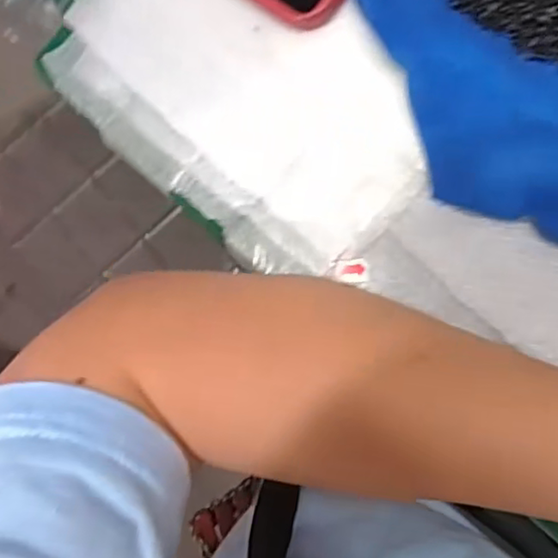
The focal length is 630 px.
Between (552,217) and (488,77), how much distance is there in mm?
60

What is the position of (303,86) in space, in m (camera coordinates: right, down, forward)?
(0.012, -0.082, 0.266)

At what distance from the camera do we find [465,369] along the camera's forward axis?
0.20 meters

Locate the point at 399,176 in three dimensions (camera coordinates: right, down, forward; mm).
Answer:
(50, -41, 250)

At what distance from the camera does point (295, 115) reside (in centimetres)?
26.5

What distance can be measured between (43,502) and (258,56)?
19.0 centimetres

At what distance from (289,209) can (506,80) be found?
3.94 inches

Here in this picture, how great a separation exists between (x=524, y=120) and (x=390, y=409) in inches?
4.92

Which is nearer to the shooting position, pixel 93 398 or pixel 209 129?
pixel 93 398

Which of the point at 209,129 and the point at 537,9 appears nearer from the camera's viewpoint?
the point at 537,9

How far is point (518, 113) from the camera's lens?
0.775 feet

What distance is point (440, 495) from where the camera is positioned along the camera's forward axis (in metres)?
0.20

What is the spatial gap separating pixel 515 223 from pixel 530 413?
82mm

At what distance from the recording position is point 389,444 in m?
0.20

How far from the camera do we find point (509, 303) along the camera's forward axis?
236 millimetres

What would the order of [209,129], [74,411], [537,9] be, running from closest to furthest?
1. [74,411]
2. [537,9]
3. [209,129]

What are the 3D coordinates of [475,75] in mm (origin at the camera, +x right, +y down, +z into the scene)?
(77, -79, 237)

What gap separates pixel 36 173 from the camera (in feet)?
3.96

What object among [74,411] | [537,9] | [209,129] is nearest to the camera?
[74,411]

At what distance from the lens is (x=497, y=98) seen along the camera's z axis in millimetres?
237

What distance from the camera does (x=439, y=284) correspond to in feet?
0.80

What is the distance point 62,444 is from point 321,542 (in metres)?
0.21
